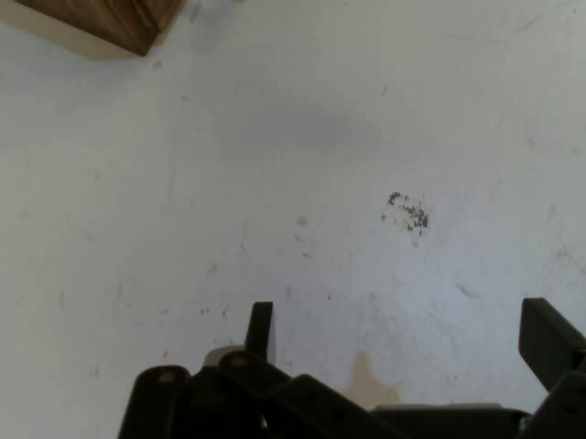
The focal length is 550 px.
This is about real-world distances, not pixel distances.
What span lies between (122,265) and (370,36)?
273 mm

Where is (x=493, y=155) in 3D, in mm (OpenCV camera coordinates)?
(154, -49, 428)

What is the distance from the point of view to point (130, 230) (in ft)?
1.450

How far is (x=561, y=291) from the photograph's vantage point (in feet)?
1.328

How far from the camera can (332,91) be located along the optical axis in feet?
1.476

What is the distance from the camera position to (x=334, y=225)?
429 millimetres

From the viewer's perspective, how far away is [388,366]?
15.96 inches

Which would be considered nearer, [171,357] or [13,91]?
[171,357]

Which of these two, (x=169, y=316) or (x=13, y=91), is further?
(x=13, y=91)

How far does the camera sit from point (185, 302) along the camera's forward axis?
1.401 feet

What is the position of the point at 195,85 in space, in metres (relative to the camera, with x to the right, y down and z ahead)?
(-0.081, -0.111, 0.461)

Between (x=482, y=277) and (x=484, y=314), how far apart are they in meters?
0.027

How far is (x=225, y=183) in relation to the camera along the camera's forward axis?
44.3 cm

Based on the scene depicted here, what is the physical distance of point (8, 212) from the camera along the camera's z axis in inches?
17.85

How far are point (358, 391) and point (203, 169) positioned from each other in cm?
20.9

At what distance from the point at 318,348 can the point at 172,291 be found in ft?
0.395

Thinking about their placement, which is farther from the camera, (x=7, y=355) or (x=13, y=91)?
(x=13, y=91)

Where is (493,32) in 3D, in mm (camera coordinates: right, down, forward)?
(160, -150, 447)

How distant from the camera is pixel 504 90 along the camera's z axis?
0.438 m

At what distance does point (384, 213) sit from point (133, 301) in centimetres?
20.6

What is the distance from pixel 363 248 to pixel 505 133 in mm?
142
